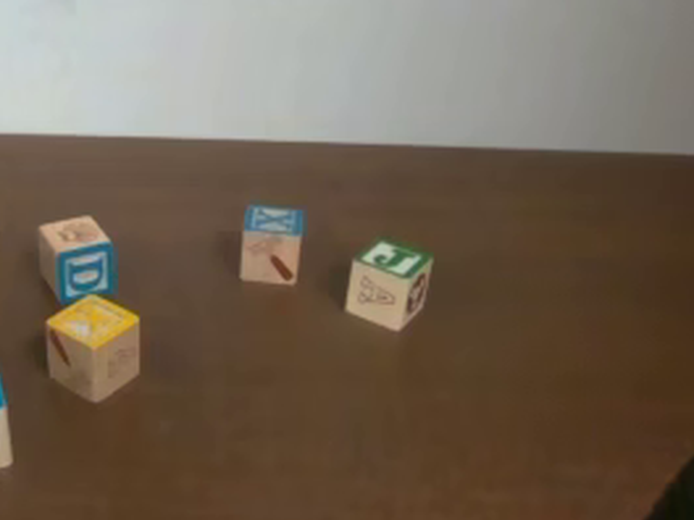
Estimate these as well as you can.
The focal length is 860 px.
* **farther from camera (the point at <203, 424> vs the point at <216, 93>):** The point at <216, 93>.
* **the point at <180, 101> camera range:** 60 cm.
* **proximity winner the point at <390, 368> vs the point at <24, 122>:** The point at <390, 368>.
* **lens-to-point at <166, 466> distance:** 33 cm.
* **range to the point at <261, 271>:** 46 cm.
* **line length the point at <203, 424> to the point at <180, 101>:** 31 cm.
